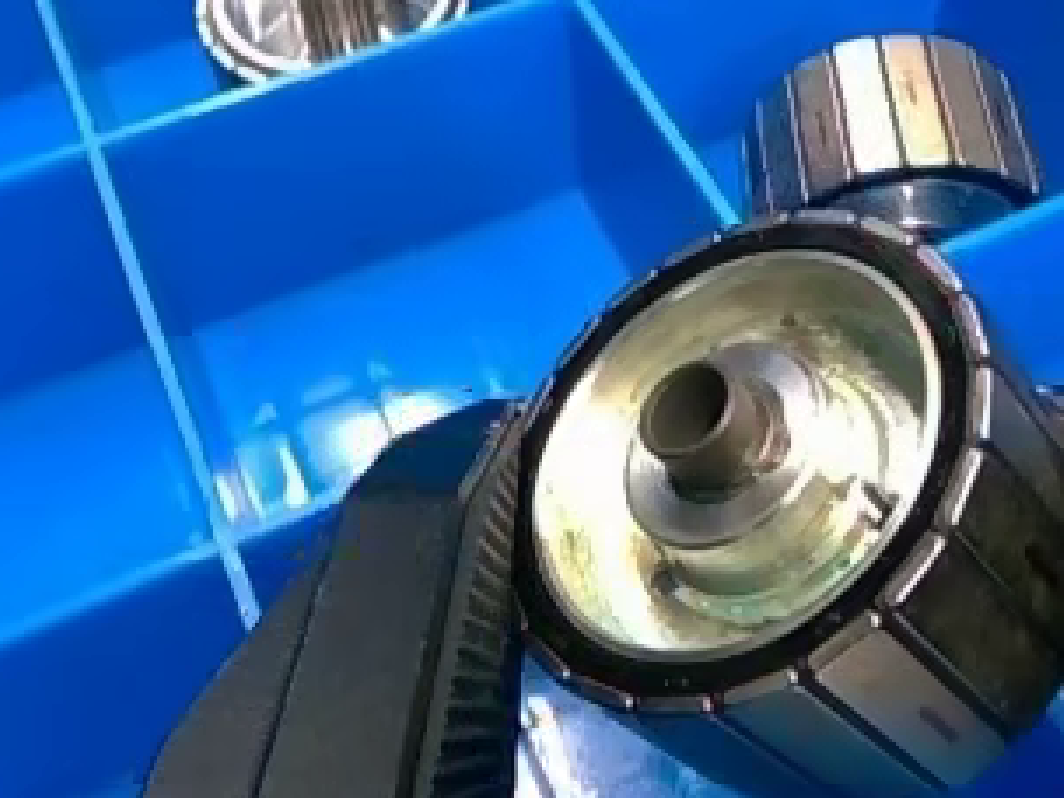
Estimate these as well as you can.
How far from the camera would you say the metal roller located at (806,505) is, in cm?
roughly 8.0 cm
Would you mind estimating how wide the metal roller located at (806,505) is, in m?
roughly 0.037 m
